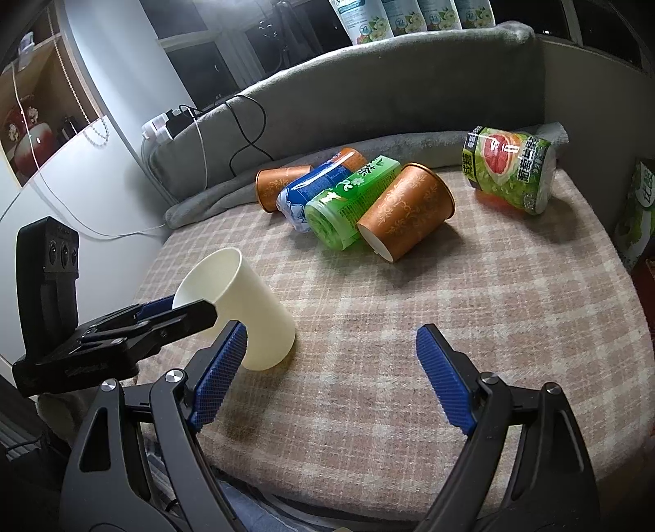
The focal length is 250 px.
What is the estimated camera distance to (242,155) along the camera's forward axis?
433 mm

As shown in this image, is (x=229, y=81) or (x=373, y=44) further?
(x=229, y=81)

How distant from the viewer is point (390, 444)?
13.7 cm

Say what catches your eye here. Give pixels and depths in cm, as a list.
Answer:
- blanket [491,319]: 16.7 cm
- cup [242,311]: 17.2 cm

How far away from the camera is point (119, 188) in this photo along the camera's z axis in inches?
17.75

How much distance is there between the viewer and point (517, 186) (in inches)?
7.27

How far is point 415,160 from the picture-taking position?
1.050ft

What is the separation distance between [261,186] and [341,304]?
22.3 centimetres

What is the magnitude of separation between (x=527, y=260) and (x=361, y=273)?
17.0 cm

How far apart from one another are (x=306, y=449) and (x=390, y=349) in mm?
106

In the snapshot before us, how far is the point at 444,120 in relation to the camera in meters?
0.31

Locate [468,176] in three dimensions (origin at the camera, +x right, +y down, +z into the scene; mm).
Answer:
(155, -92, 239)

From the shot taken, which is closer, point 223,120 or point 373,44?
point 373,44

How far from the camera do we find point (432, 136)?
29.5 centimetres

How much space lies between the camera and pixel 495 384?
0.06m

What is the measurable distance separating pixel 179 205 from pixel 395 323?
0.56m

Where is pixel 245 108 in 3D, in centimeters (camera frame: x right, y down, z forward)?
(-14.2, -25.6, 35.6)

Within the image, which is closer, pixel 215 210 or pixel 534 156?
pixel 534 156
